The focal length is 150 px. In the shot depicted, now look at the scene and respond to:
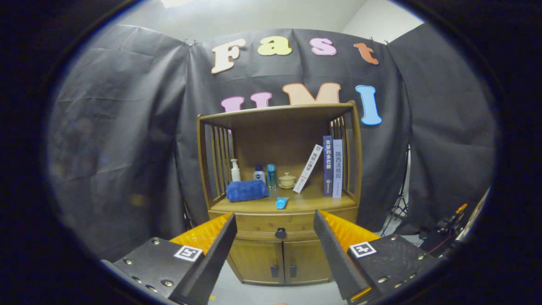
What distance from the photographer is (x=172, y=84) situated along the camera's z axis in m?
0.744

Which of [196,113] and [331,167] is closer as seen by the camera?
[331,167]

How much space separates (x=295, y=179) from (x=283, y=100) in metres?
0.504

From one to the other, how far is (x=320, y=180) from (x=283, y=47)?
990 millimetres

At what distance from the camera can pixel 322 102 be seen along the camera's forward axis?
0.785 m

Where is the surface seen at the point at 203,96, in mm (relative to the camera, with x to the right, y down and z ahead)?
(-435, -414, 854)

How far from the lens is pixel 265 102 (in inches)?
32.38

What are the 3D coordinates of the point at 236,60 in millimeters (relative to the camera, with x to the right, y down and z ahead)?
(-232, -702, 823)

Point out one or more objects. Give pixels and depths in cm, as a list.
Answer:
- folded blue towel (247, 190): 59.1 cm
- small blue tube (281, 202): 49.5 cm
- white pump bottle (235, 170): 74.4 cm
- wooden cabinet (281, 262): 46.7 cm
- dark round knob (280, 233): 44.7 cm
- countertop (299, 202): 54.7 cm

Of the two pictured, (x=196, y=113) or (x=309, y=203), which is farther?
(x=196, y=113)

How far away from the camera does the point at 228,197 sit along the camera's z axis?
1.859 ft

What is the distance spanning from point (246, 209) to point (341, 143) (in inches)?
17.47

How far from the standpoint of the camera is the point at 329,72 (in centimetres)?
77.1

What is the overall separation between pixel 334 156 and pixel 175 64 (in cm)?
116.8

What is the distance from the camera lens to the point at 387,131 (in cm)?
78.1

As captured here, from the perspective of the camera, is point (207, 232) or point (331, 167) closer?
point (207, 232)

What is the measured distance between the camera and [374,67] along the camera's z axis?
0.746 meters

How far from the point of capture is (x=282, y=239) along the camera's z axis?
17.94 inches
